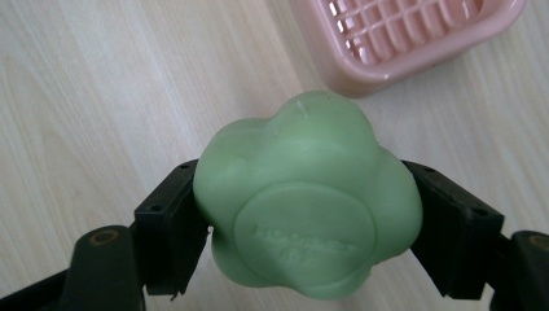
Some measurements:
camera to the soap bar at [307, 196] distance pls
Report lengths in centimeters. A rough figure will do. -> roughly 6 centimeters
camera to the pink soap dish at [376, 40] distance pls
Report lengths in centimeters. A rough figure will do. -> roughly 13 centimeters
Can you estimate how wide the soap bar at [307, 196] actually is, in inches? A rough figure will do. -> roughly 2 inches
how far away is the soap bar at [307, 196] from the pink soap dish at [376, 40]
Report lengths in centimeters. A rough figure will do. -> roughly 10 centimeters
